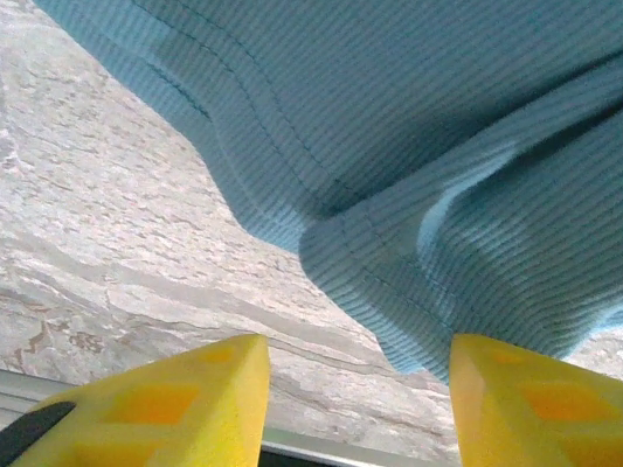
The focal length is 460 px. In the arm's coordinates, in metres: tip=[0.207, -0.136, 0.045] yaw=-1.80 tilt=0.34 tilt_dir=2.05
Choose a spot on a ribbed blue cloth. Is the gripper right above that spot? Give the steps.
Ribbed blue cloth: pixel (456, 105)
Going straight down, the gripper lands at: (368, 323)
Gap right in the picture ≈ 0.011 m
Gap up in the picture ≈ 0.046 m
Picture right, in the arm's axes = (cos(yaw), sin(yaw)) = (cos(-1.80), sin(-1.80)) = (-0.227, -0.974)
Picture up, in the arm's axes = (-sin(yaw), cos(yaw)) = (0.974, -0.227)
Move = gap right * picture right + gap up * picture up = 0.011 * (-0.227, -0.974) + 0.046 * (0.974, -0.227) = (0.042, -0.021) m
New position = tip + move = (0.207, -0.136) + (0.042, -0.021) = (0.249, -0.157) m
Distance to move = sqrt(0.042^2 + (-0.021)^2) = 0.047 m
Lined up (within 0.02 m)? 0.047 >= 0.02, so no
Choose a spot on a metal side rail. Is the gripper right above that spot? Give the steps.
Metal side rail: pixel (4, 396)
Going straight down, the gripper lands at: (368, 323)
Gap right in the picture ≈ -0.271 m
Gap up in the picture ≈ -0.226 m
Picture right, in the arm's axes = (cos(yaw), sin(yaw)) = (cos(-1.80), sin(-1.80)) = (-0.227, -0.974)
Picture up, in the arm's axes = (-sin(yaw), cos(yaw)) = (0.974, -0.227)
Move = gap right * picture right + gap up * picture up = -0.271 * (-0.227, -0.974) + (-0.226) * (0.974, -0.227) = (-0.159, 0.315) m
New position = tip + move = (0.207, -0.136) + (-0.159, 0.315) = (0.048, 0.179) m
Distance to move = sqrt((-0.159)^2 + 0.315^2) = 0.353 m
Lined up (within 0.02 m)? 0.353 >= 0.02, so no
